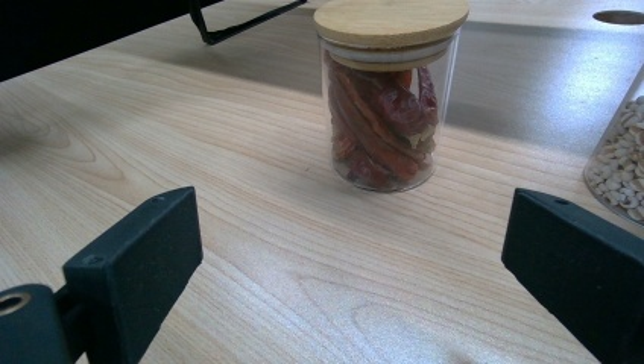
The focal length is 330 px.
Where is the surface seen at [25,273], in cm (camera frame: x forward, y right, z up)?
(15.9, -14.3, -4.4)

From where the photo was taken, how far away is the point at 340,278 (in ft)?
0.47

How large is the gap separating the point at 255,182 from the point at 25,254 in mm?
123

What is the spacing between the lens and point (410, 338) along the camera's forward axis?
120 millimetres

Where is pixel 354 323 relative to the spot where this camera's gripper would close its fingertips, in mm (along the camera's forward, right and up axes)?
(14, 4, -48)

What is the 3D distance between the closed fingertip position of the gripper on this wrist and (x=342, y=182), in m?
0.08

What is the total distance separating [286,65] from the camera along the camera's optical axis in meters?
0.33

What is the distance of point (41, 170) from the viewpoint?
0.743 feet

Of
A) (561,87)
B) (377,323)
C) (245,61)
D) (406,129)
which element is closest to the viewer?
(377,323)

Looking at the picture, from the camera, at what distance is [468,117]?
0.23 metres

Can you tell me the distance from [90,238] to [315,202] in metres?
0.12

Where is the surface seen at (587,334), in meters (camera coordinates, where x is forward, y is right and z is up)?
(0.068, 0.055, -0.032)

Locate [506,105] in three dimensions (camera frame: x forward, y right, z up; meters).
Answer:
(0.239, 0.135, 0.056)

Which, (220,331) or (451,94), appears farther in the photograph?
(451,94)

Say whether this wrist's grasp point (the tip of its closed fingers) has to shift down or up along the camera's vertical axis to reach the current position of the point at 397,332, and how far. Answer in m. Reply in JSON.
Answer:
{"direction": "down", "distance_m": 0.049}

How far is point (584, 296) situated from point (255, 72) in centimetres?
31.4

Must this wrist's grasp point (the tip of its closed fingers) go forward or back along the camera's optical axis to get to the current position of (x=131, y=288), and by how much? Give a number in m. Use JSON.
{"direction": "back", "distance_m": 0.050}

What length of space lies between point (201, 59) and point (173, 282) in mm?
346

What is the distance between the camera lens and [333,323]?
0.13 m

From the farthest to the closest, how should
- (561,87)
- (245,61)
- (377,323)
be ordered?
(245,61) > (561,87) > (377,323)

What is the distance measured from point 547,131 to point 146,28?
60.7 cm

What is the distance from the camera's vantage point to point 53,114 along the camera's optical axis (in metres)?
0.30

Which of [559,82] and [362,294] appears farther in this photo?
[559,82]

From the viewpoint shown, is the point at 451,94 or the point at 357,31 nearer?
the point at 357,31

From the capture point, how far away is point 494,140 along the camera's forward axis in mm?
209

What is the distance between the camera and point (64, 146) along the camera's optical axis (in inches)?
9.87

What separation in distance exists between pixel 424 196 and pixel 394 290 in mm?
60
